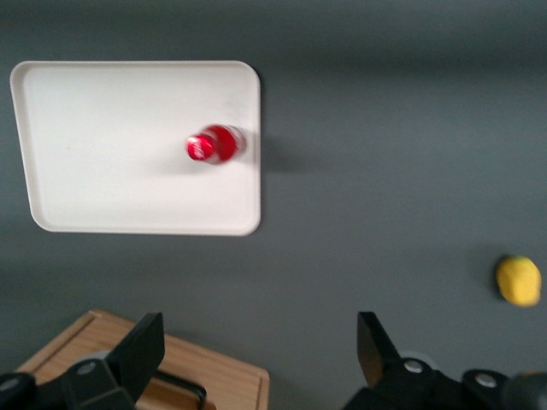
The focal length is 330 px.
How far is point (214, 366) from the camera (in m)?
0.562
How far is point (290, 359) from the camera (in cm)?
59.7
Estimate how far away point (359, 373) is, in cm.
60.0
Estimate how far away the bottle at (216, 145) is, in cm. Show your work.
True span ≈ 4.4 cm
Edges: (207, 126), (224, 161)
Span in the image = √((224 - 207)² + (161 - 126)²) = 39 px
Depth = focal length · true span / span in the image = 330 · 4.4 / 39 = 37.2 cm
